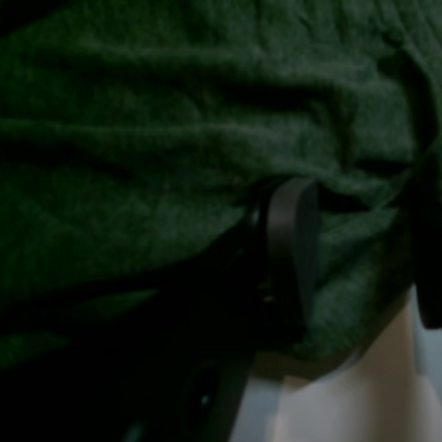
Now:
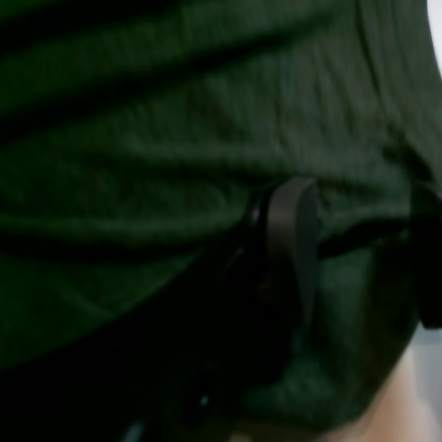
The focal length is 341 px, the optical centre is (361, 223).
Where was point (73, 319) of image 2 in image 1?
[30, 232]
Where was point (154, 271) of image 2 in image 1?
[118, 186]
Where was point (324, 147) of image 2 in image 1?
[309, 55]
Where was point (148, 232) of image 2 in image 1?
[110, 142]
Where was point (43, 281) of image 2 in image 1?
out of view
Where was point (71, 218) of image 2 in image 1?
[24, 122]
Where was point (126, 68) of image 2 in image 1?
out of view
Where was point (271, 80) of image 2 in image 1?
out of view
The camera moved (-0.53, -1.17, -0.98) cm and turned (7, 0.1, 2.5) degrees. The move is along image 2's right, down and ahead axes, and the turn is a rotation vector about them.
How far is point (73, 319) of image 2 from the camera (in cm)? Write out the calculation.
Match in image 1: (30, 232)
Lens distortion: too large to triangulate
Depth by eye ≈ 10.8 cm
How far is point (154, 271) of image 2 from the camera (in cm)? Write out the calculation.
Match in image 1: (118, 186)
Lens distortion: small
Corrected for the turn = (118, 186) rotated by (-7, -0.1, -2.5) degrees = (118, 238)
Disparity in x = 118 - 154 = -36 px
Pixels from centre = 118 - 361 = -243 px
Depth = (focal length * move right - pixels from centre * move ahead) / disparity = (341 * (-0.53) - (-243) * (-0.98)) / (-36) = (-180.73 - 238.14) / (-36) = -418.87 / (-36) = 11.6 cm
